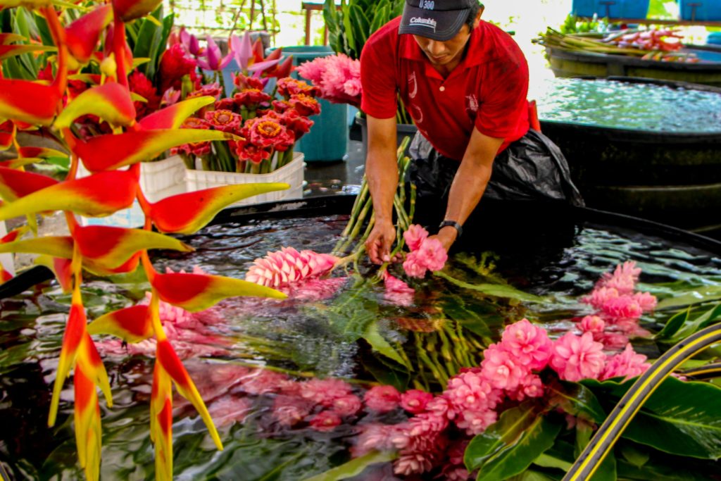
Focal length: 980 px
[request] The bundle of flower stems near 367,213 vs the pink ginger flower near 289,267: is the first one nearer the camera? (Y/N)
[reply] N.
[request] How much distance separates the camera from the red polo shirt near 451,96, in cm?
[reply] 277.0 cm.
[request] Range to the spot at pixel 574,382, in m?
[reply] 1.737 m.
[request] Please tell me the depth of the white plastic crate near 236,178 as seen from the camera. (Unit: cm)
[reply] 309.5 cm.
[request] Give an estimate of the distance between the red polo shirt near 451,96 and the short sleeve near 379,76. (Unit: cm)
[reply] 21.4 cm.
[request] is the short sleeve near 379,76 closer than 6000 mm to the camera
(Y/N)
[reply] Y.
